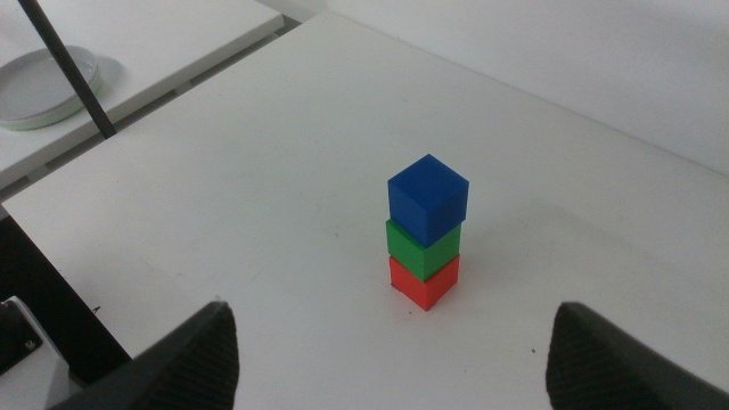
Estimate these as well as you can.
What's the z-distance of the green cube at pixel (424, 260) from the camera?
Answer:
roughly 18.3in
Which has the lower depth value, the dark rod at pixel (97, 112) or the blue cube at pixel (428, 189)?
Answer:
the blue cube
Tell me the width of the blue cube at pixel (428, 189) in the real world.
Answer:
roughly 2.7in
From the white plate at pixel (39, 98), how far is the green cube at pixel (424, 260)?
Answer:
roughly 26.4in
